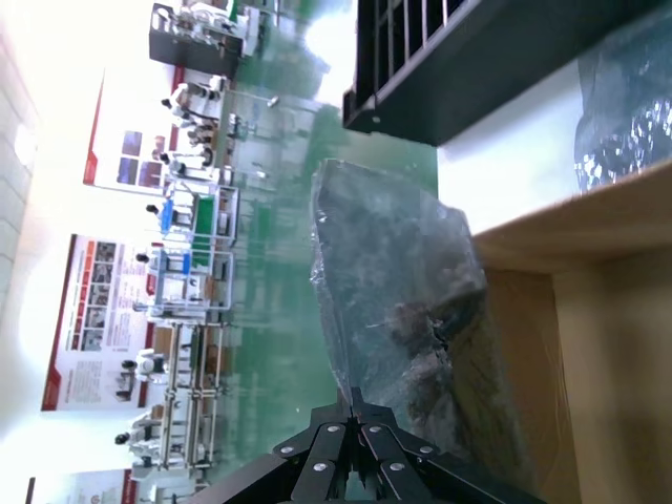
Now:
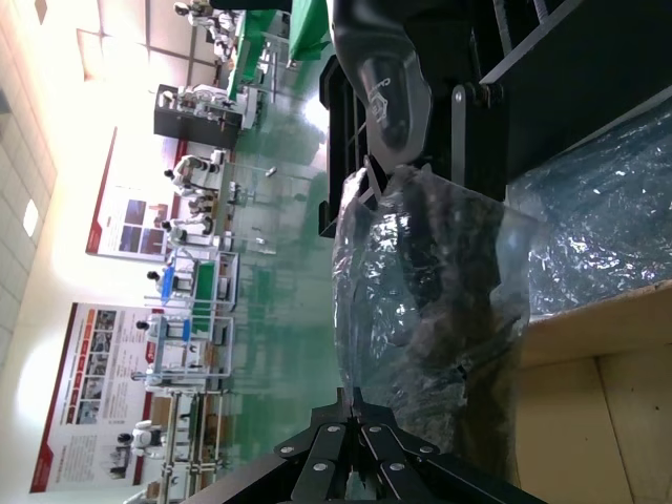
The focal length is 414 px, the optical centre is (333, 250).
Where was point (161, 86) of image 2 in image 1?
[155, 5]
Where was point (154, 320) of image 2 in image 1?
[154, 254]
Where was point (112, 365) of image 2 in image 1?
[114, 296]
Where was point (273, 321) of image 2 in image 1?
[273, 258]
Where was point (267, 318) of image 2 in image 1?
[267, 255]
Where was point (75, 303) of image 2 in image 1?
[74, 235]
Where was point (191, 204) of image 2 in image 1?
[190, 134]
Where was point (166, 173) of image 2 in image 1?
[163, 102]
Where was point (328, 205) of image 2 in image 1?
[354, 95]
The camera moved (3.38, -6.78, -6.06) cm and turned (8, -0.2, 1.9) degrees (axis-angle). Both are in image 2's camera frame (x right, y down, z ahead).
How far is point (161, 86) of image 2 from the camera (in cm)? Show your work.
Match in image 1: (155, 5)
Lens distortion: small
With the camera's turn undone = (155, 5) rotated by (-8, 0.2, -1.9) degrees = (162, 83)
Shift in y = 83 − 86 = -3 px, too small to triangulate
Estimated depth ≈ 695.2 cm
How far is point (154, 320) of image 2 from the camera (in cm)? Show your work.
Match in image 1: (154, 254)
Lens distortion: small
With the camera's turn undone = (154, 254) rotated by (-8, 0.2, -1.9) degrees = (155, 318)
Shift in y = 318 − 320 = -2 px, too small to triangulate
Estimated depth ≈ 614.4 cm
